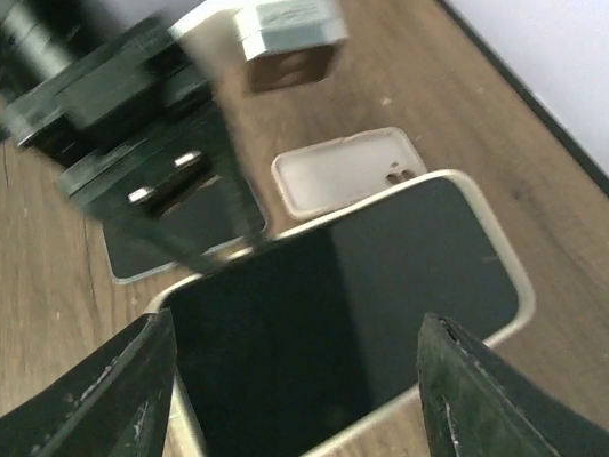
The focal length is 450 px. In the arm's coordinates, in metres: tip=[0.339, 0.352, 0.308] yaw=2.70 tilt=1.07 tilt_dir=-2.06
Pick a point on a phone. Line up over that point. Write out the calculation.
Phone: pixel (296, 339)
Where the gripper would land: (284, 406)
Offset right in the picture: about 0.004 m
Offset up in the picture: about 0.022 m
Picture right, in the arm's axes = (cos(yaw), sin(yaw)) = (cos(2.70), sin(2.70)) = (-0.904, 0.427)
Picture up, in the arm's axes = (-sin(yaw), cos(yaw)) = (-0.427, -0.904)
Move = offset right * picture right + offset up * picture up = 0.004 * (-0.904, 0.427) + 0.022 * (-0.427, -0.904) = (-0.013, -0.018) m
Target = tip + move = (0.339, 0.352) + (-0.013, -0.018) = (0.326, 0.334) m
Distance to move = sqrt((-0.013)^2 + (-0.018)^2) = 0.022 m
Lined up before moving (within 0.02 m)? 0.022 >= 0.02, so no
